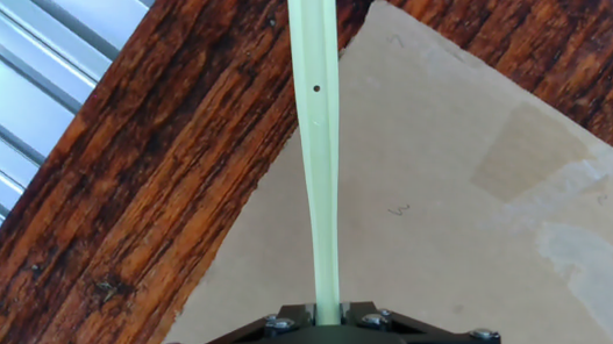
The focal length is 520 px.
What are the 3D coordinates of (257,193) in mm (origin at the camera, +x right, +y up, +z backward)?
(-30, -13, -320)

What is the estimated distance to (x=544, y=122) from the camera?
0.314 metres

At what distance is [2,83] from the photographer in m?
0.323

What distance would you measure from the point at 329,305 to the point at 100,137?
21.7cm

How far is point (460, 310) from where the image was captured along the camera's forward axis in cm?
31.9

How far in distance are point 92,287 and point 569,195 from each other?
29.5cm

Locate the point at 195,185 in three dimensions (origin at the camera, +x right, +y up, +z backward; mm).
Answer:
(-67, -8, -322)

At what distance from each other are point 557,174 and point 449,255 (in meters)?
0.082

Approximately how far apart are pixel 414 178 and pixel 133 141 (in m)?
0.171

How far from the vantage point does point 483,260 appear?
1.038ft

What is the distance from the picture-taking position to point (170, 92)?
1.052 ft

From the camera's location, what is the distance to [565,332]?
317mm

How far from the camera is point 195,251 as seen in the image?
12.74 inches

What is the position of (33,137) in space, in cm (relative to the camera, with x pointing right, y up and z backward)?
(-16.3, 2.0, -32.4)

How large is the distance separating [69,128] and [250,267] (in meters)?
0.136

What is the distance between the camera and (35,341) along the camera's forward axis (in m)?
0.328

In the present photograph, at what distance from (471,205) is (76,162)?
0.786 ft

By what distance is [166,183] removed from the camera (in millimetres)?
323
